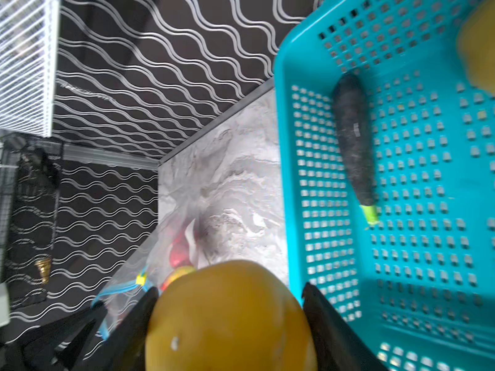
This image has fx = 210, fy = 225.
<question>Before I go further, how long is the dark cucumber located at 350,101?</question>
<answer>15.3 cm.</answer>
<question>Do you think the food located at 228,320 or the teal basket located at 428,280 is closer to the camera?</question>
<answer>The food.</answer>
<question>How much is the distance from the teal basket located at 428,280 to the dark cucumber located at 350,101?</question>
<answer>19.1 cm.</answer>
